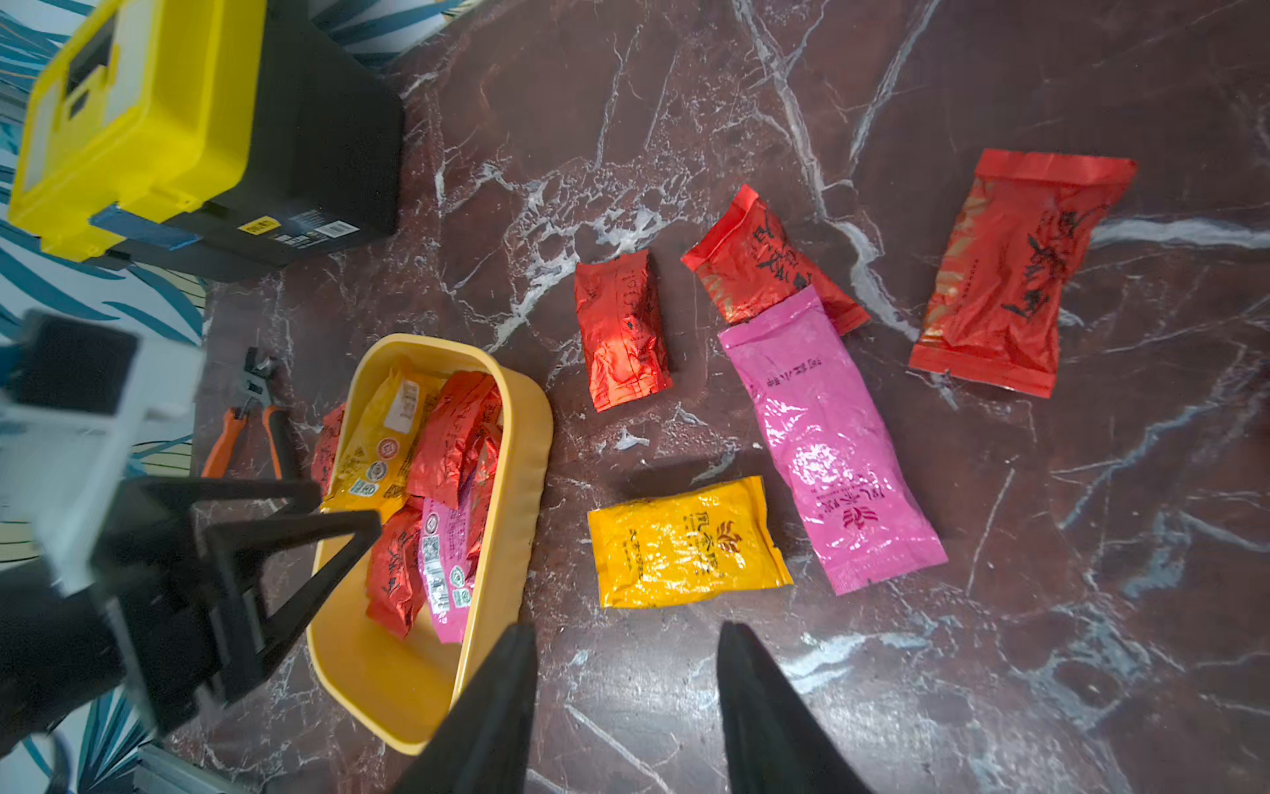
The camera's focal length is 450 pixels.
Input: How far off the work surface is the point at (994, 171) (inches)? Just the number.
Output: 0.8
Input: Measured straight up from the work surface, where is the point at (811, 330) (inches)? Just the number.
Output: 1.5
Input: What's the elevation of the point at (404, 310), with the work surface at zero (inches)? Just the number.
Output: 0.0
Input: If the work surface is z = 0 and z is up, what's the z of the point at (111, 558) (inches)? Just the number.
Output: 8.2
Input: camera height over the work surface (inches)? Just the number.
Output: 10.9
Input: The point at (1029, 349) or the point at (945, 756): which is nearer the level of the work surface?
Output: point at (945, 756)
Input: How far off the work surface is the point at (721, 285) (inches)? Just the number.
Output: 1.2
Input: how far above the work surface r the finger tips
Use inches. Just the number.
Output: 7.4
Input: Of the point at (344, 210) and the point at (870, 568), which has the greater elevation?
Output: point at (344, 210)
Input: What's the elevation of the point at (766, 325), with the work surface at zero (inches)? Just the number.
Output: 1.4
